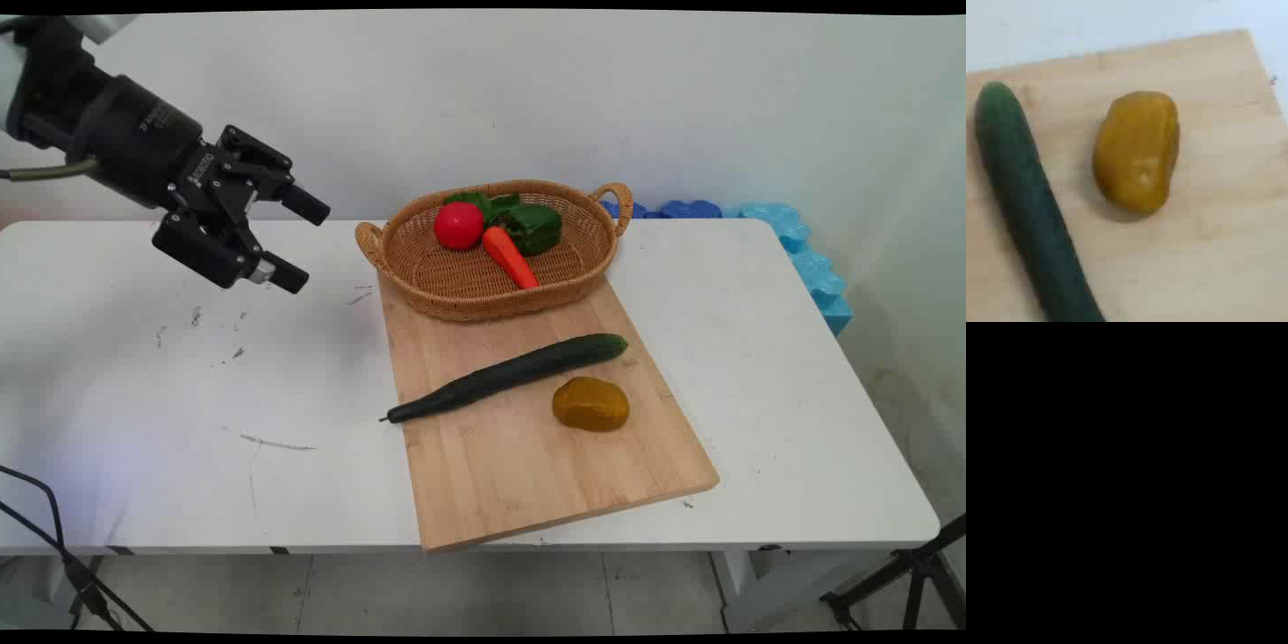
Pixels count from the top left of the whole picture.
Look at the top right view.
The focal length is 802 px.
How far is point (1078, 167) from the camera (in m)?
0.591
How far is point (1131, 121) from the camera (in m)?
0.553
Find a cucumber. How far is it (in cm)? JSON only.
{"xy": [1041, 238], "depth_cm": 52.1}
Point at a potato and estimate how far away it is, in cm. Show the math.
Pixel: (1136, 151)
Opposite edges: (1096, 141), (1176, 160)
Apparent size = sqrt((1176 - 1096)**2 + (160 - 141)**2) = 82 px
Real size ~ 5.8 cm
Distance = focal length * real size / apparent size = 802 * 5.8 / 82 = 56.7 cm
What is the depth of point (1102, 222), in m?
0.568
